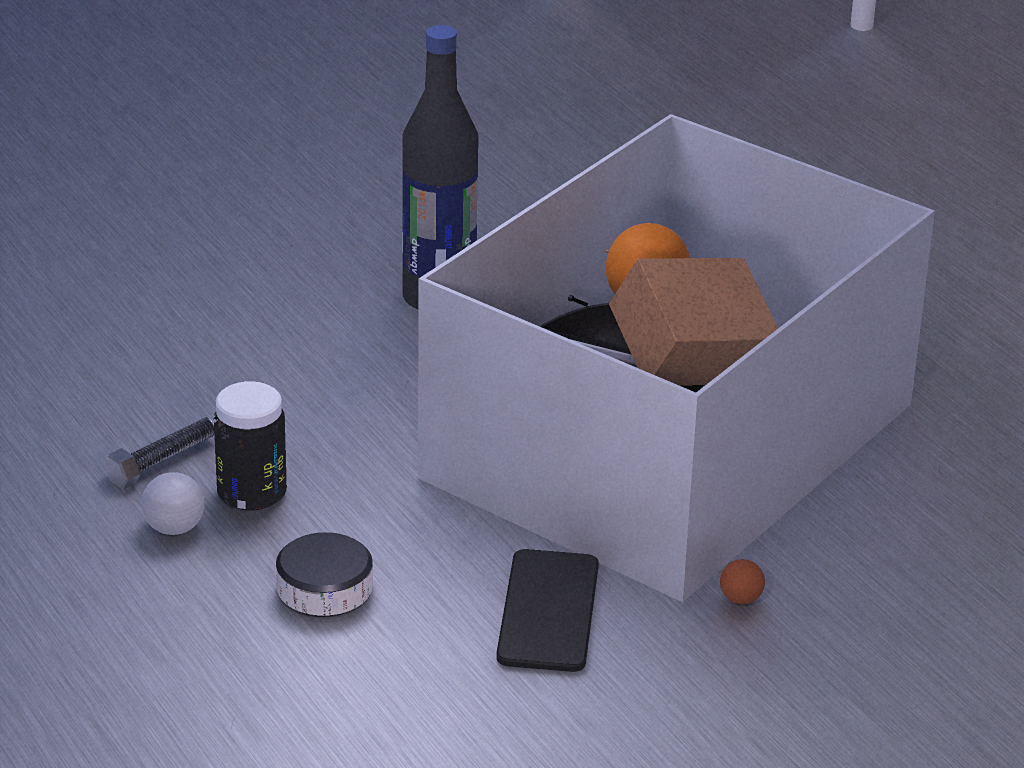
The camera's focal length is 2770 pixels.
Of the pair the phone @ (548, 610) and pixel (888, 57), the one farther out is pixel (888, 57).
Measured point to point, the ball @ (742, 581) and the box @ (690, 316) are 0.24m apart.
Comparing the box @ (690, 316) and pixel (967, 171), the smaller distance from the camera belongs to the box @ (690, 316).
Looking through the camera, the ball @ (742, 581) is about 2.43m away.
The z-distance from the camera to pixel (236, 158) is 3.10m.
